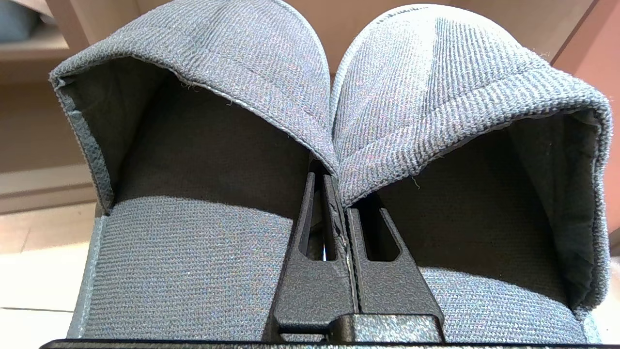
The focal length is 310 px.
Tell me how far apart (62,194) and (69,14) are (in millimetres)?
478

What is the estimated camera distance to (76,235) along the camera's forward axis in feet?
2.54

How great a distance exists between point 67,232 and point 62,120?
0.36 m

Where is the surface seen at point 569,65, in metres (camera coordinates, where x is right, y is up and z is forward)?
(0.718, 0.303, 0.867)

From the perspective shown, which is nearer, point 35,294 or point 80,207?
point 35,294

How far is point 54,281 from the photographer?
0.70 meters

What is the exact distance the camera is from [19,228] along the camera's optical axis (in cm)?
77.1

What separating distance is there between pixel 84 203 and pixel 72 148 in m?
0.16

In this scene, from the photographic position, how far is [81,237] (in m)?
0.77

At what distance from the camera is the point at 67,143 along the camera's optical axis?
0.87 metres

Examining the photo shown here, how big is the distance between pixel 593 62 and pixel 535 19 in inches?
8.43

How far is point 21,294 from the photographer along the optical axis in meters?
0.67

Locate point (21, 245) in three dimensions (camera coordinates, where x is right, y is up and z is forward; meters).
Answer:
(-0.697, -0.171, 0.744)

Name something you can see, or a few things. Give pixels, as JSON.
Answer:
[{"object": "slippers", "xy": [310, 120]}]

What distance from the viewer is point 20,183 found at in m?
0.77

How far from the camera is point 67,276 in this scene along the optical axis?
0.71 m
